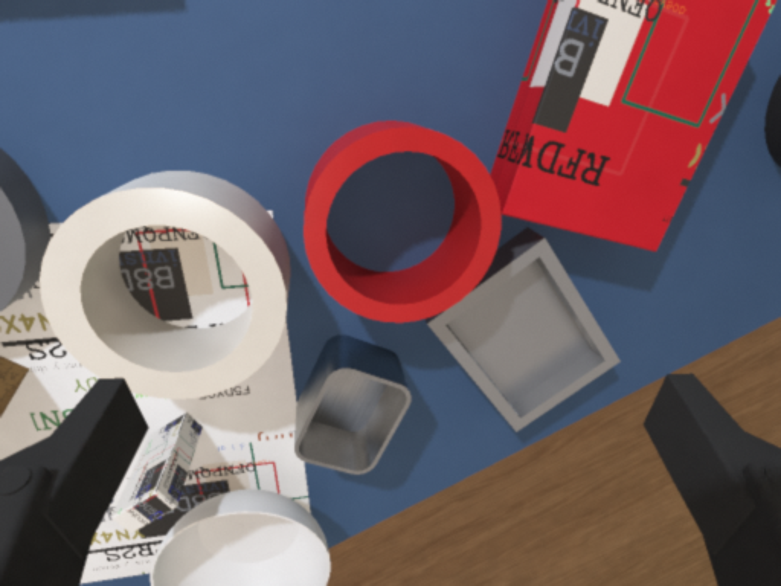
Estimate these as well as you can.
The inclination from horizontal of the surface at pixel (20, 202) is 89 degrees.
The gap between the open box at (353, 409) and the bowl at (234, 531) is 4.1 cm.
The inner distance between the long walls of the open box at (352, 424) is 4.7 cm.
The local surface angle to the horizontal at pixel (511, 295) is 0 degrees.
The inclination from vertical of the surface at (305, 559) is 38 degrees.
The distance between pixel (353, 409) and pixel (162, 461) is 11.7 cm.
